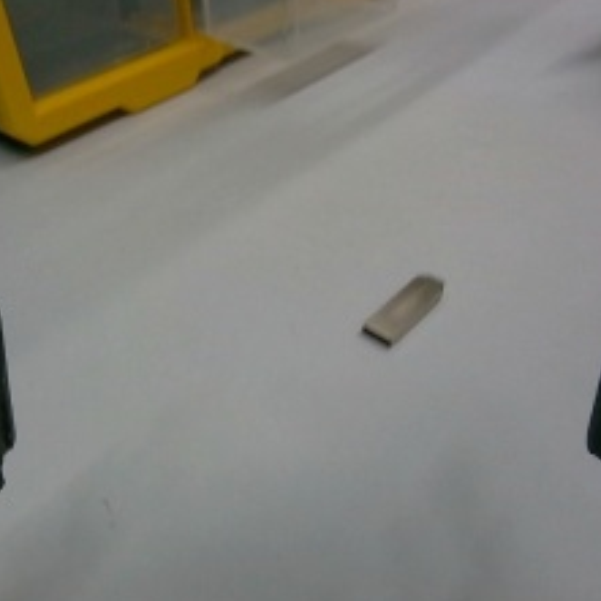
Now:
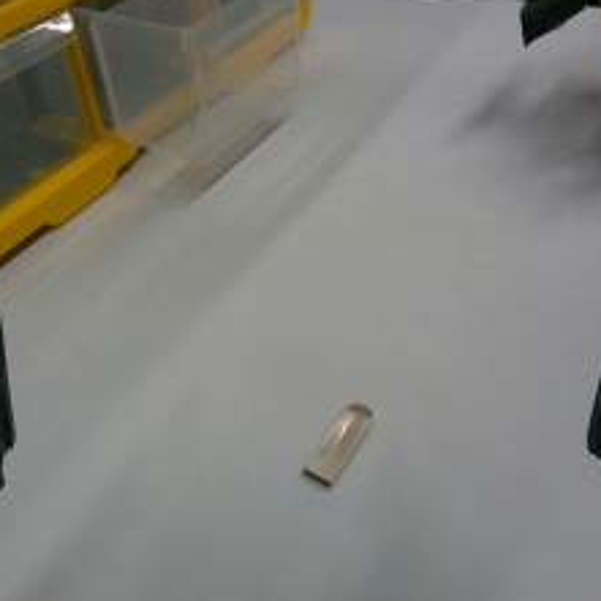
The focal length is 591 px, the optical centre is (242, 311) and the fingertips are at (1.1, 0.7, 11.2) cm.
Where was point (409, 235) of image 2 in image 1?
[500, 144]
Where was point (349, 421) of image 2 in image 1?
[417, 292]
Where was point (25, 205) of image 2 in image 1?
[106, 80]
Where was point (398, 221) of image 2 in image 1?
[490, 133]
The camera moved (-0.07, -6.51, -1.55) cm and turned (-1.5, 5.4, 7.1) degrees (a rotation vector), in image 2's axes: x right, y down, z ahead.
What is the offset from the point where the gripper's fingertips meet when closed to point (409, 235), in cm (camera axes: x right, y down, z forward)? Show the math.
Same point in image 1: (500, 144)
Lens distortion: small
Without the rotation = (500, 144) rotated by (1.5, -5.4, -7.1) degrees = (415, 107)
Parallax in y = 107 - 235 = -128 px
Pixels from centre = 107 - 311 = -204 px
Depth = (focal length * move down - pixels from centre * move ahead) / parallax = (591 * (-6.51) - (-204) * (-1.55)) / (-128) = (-3847.41 - 316.2) / (-128) = -4163.61 / (-128) = 32.5 cm
Right of the camera = (x - centre x) * depth / focal length = (409 - 242) * 32.5 / 591 = 9.2 cm
Down from the camera = (y - centre y) * depth / focal length = (235 - 311) * 32.5 / 591 = -4.2 cm
Offset = (right, down, depth) - fingertips = (9.2, -4.2, 32.5) - (1.1, 0.7, 11.2) = (8.1, -4.9, 21.3) cm
Would closing now pinch that exact spot? no
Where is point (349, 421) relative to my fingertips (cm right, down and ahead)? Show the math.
Same point in image 1: (417, 292)
Lens distortion: small
Without the rotation = (417, 292) rotated by (1.5, -5.4, -7.1) degrees = (354, 259)
Parallax in y = 259 - 421 = -162 px
Pixels from centre = 259 - 311 = -52 px
Depth = (focal length * move down - pixels from centre * move ahead) / parallax = (591 * (-6.51) - (-52) * (-1.55)) / (-162) = (-3847.41 - 80.6) / (-162) = -3928.01 / (-162) = 24.2 cm
Right of the camera = (x - centre x) * depth / focal length = (349 - 242) * 24.2 / 591 = 4.4 cm
Down from the camera = (y - centre y) * depth / focal length = (421 - 311) * 24.2 / 591 = 4.5 cm
Offset = (right, down, depth) - fingertips = (4.4, 4.5, 24.2) - (1.1, 0.7, 11.2) = (3.3, 3.8, 13.0) cm
Would closing now pinch that exact spot? no
